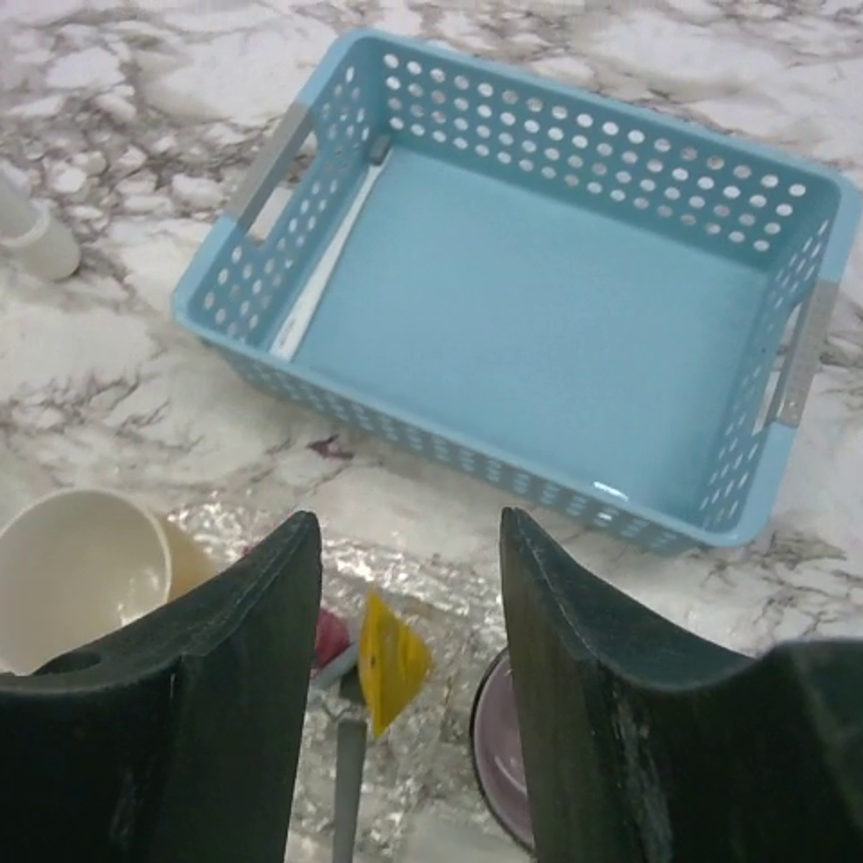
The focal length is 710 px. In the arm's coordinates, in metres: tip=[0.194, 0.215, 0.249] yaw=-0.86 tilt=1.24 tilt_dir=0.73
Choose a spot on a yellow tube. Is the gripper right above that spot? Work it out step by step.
Yellow tube: pixel (391, 662)
Going straight down, the gripper lands at: (450, 639)
Error right in the image: about -0.015 m
Error up in the image: about -0.021 m
Image right, in the arm's axes = (cos(yaw), sin(yaw)) = (cos(-0.86), sin(-0.86)) = (0.652, -0.758)
Image up, in the arm's axes = (-sin(yaw), cos(yaw)) = (0.758, 0.652)
Move = error right * image right + error up * image up = -0.015 * (0.652, -0.758) + (-0.021) * (0.758, 0.652) = (-0.026, -0.002) m
New position = tip + move = (0.194, 0.215) + (-0.026, -0.002) = (0.168, 0.213) m
Distance to move = sqrt((-0.026)^2 + (-0.002)^2) = 0.026 m
Lined up (within 0.02 m)? 0.026 >= 0.02, so no
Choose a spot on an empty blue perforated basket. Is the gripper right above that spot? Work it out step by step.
Empty blue perforated basket: pixel (540, 288)
Going straight down, the gripper lands at: (450, 639)
Error right in the image: about 0.058 m
Error up in the image: about 0.205 m
Image right, in the arm's axes = (cos(yaw), sin(yaw)) = (cos(-0.86), sin(-0.86)) = (0.652, -0.758)
Image up, in the arm's axes = (-sin(yaw), cos(yaw)) = (0.758, 0.652)
Move = error right * image right + error up * image up = 0.058 * (0.652, -0.758) + 0.205 * (0.758, 0.652) = (0.193, 0.090) m
New position = tip + move = (0.194, 0.215) + (0.193, 0.090) = (0.387, 0.305) m
Distance to move = sqrt(0.193^2 + 0.090^2) = 0.213 m
Lined up (within 0.02 m)? 0.213 >= 0.02, so no
